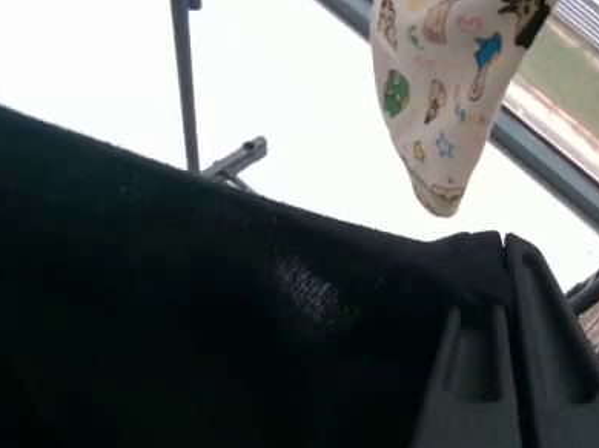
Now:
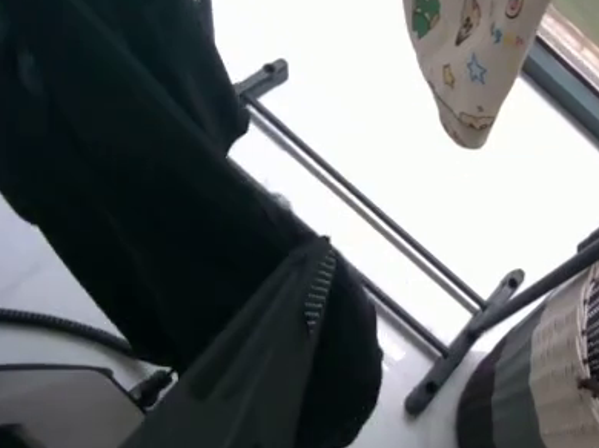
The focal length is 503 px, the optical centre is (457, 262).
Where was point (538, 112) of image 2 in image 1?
[508, 175]
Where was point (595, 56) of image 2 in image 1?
[563, 120]
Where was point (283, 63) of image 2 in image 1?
[262, 140]
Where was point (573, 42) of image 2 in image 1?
[541, 108]
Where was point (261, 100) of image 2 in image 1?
[240, 175]
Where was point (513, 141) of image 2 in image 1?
[488, 205]
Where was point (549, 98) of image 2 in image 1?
[520, 163]
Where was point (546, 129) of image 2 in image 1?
[518, 192]
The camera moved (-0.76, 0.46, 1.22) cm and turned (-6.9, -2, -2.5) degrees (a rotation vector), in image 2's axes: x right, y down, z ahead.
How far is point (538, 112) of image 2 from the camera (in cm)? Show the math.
Same point in image 1: (508, 175)
Lens distortion: small
Corrected for the turn = (508, 175) rotated by (6.9, 2, 2.5) degrees = (533, 113)
Disparity in x = 533 - 538 = -5 px, too small to triangulate
Depth ≈ 141.1 cm
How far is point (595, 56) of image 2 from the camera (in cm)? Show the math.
Same point in image 1: (563, 120)
Lens distortion: small
Corrected for the turn = (563, 120) rotated by (6.9, 2, 2.5) degrees = (594, 56)
Disparity in x = 594 - 595 = -1 px, too small to triangulate
Depth ≈ 140.0 cm
